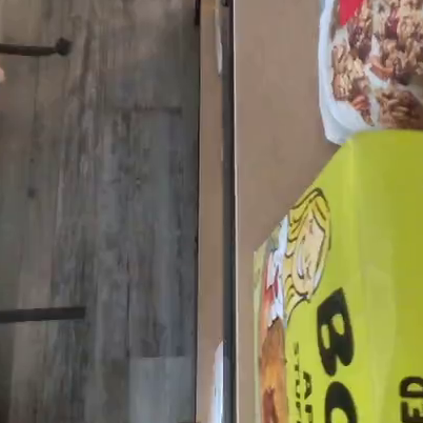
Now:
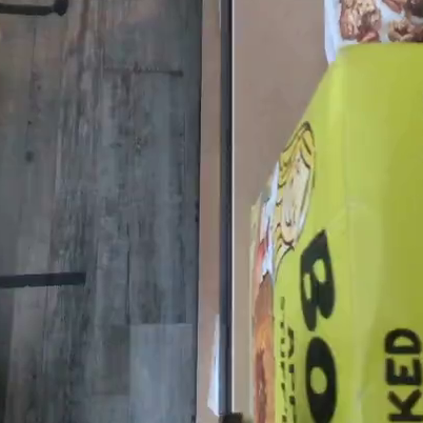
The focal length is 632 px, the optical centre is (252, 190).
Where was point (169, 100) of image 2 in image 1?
[168, 137]
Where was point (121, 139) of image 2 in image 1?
[121, 175]
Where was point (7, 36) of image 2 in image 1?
[11, 77]
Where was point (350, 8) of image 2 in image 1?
[342, 73]
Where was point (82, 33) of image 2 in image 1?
[84, 72]
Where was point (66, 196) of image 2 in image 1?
[67, 231]
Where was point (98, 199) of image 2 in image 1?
[98, 234]
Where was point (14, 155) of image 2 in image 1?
[16, 191]
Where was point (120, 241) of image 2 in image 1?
[120, 275]
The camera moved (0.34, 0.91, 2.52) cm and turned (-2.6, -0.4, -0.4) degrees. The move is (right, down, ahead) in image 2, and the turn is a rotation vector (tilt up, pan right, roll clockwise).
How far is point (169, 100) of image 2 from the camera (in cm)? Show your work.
Same point in image 1: (168, 137)
Lens distortion: small
Corrected for the turn = (168, 137) rotated by (2.6, 0.4, 0.4) degrees = (173, 107)
Disparity in y = 107 − 100 = 7 px, too small to triangulate
Estimated depth ≈ 108.2 cm
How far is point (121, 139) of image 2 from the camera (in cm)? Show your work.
Same point in image 1: (121, 175)
Lens distortion: small
Corrected for the turn = (121, 175) rotated by (2.6, 0.4, 0.4) degrees = (126, 145)
Disparity in y = 145 − 139 = 6 px, too small to triangulate
Estimated depth ≈ 105.3 cm
